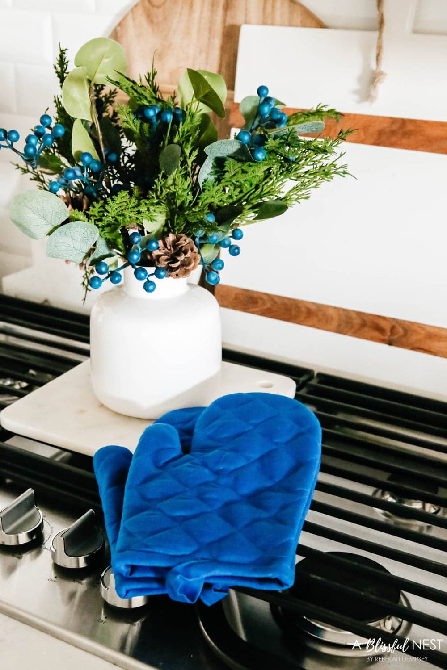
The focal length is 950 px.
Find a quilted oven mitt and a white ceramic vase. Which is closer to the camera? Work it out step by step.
Quilted oven mitt: pixel (218, 500), depth ~ 93.0 cm
White ceramic vase: pixel (155, 347), depth ~ 108.9 cm
Comparison: 93.0 < 108.9
Answer: quilted oven mitt
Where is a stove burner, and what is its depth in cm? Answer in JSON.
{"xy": [339, 600], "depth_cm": 93.3}
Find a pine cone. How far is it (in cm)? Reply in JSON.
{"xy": [177, 255], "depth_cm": 103.7}
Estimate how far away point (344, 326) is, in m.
1.351
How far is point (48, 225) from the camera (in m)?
1.011
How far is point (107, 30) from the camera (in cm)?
138.6
